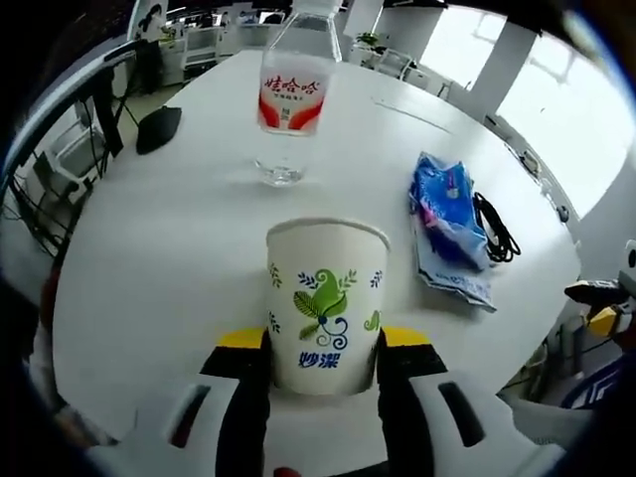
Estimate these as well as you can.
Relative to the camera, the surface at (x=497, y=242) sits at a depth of 9.4 inches.
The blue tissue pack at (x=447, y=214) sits 7.6 inches from the camera.
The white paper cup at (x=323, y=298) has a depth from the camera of 3.4 inches.
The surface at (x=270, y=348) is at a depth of 3.7 inches.
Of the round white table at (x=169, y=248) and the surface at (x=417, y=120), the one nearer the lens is the round white table at (x=169, y=248).
